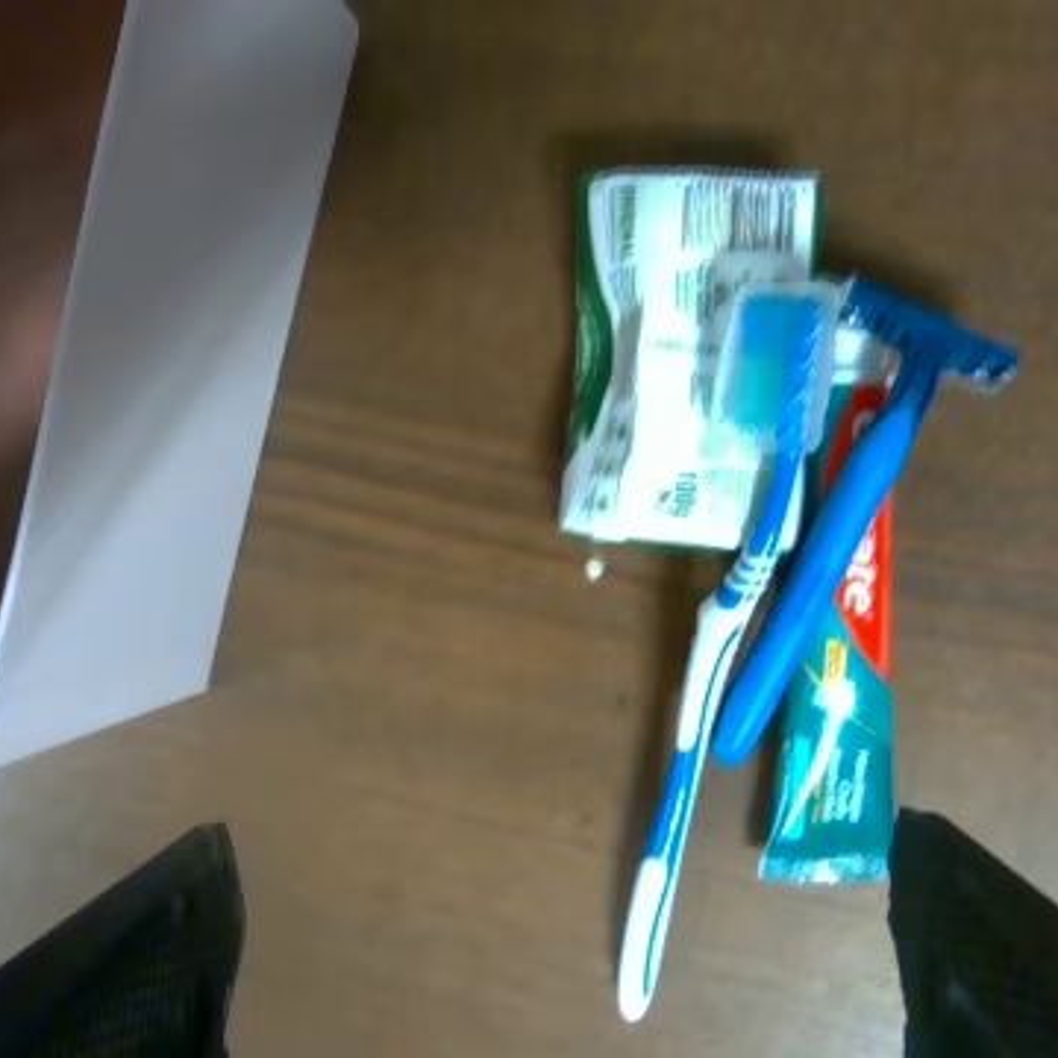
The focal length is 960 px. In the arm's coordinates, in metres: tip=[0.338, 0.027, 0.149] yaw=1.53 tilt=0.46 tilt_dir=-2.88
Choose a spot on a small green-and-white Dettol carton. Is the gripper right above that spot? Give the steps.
Small green-and-white Dettol carton: pixel (695, 233)
Where the gripper would land: (627, 663)
Offset right in the image ~ 0.017 m
Offset up in the image ~ 0.103 m
Image right, in the arm's axes = (cos(yaw), sin(yaw)) = (cos(1.53), sin(1.53)) = (0.041, 0.999)
Image up, in the arm's axes = (-sin(yaw), cos(yaw)) = (-0.999, 0.041)
Move = offset right * image right + offset up * image up = 0.017 * (0.041, 0.999) + 0.103 * (-0.999, 0.041) = (-0.102, 0.021) m
Goal = tip + move = (0.338, 0.027) + (-0.102, 0.021) = (0.236, 0.048) m
Distance to move = sqrt((-0.102)**2 + 0.021**2) = 0.104 m
Lined up (within 0.02 m)? 0.104 >= 0.02, so no
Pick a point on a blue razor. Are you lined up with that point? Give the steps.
Blue razor: pixel (941, 351)
Where the gripper would land: (627, 663)
Offset right in the image ~ 0.071 m
Offset up in the image ~ 0.075 m
Image right, in the arm's axes = (cos(yaw), sin(yaw)) = (cos(1.53), sin(1.53)) = (0.041, 0.999)
Image up, in the arm's axes = (-sin(yaw), cos(yaw)) = (-0.999, 0.041)
Move = offset right * image right + offset up * image up = 0.071 * (0.041, 0.999) + 0.075 * (-0.999, 0.041) = (-0.072, 0.074) m
Goal = tip + move = (0.338, 0.027) + (-0.072, 0.074) = (0.266, 0.101) m
Distance to move = sqrt((-0.072)**2 + 0.074**2) = 0.103 m
Lined up (within 0.02 m)? 0.103 >= 0.02, so no
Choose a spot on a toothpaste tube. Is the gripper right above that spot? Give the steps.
Toothpaste tube: pixel (830, 839)
Where the gripper would land: (627, 663)
Offset right in the image ~ 0.051 m
Offset up in the image ~ -0.041 m
Image right, in the arm's axes = (cos(yaw), sin(yaw)) = (cos(1.53), sin(1.53)) = (0.041, 0.999)
Image up, in the arm's axes = (-sin(yaw), cos(yaw)) = (-0.999, 0.041)
Move = offset right * image right + offset up * image up = 0.051 * (0.041, 0.999) + (-0.041) * (-0.999, 0.041) = (0.043, 0.049) m
Goal = tip + move = (0.338, 0.027) + (0.043, 0.049) = (0.381, 0.076) m
Distance to move = sqrt(0.043**2 + 0.049**2) = 0.065 m
Lined up (within 0.02 m)? 0.065 >= 0.02, so no
